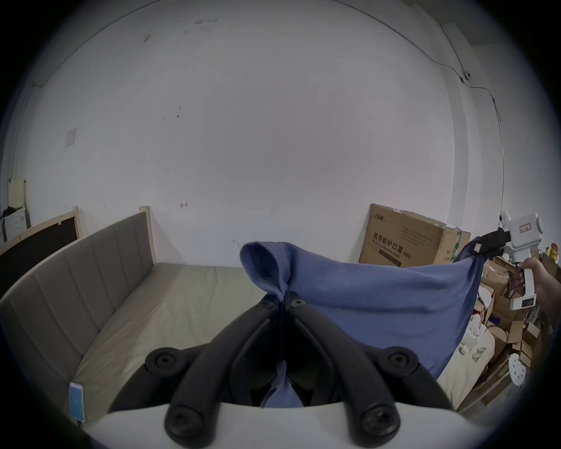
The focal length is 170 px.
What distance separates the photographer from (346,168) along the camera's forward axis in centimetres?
100.5

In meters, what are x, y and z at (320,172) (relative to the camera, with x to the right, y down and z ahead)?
(0.251, -0.330, 0.984)

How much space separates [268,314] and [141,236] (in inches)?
41.39

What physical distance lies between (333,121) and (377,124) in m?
0.379

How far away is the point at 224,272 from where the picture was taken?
956 mm

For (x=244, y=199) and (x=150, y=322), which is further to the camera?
(x=244, y=199)

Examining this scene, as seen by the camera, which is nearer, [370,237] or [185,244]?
[185,244]

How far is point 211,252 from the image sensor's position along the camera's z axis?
99.6 centimetres

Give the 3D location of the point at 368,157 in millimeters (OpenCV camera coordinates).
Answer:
(624, -480, 1008)

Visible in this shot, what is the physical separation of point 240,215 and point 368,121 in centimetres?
110.0

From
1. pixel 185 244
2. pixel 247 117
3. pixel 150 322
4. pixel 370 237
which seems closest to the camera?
pixel 150 322

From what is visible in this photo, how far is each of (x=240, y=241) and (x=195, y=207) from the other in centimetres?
35.2

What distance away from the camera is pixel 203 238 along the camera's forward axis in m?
0.964

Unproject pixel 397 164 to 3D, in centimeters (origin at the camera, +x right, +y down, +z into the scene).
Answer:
(93.2, -48.4, 106.2)

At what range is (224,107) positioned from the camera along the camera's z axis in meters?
0.776

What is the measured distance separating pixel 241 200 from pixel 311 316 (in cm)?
92.7

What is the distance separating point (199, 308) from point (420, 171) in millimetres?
1929

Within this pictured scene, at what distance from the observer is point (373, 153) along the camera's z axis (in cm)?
100.4

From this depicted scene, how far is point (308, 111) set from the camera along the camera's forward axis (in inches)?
33.92

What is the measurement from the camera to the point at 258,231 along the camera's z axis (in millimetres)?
1015

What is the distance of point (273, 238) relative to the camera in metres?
1.048

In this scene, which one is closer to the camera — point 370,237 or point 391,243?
point 391,243

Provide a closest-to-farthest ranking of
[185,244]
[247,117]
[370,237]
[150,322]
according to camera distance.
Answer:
[150,322], [247,117], [185,244], [370,237]
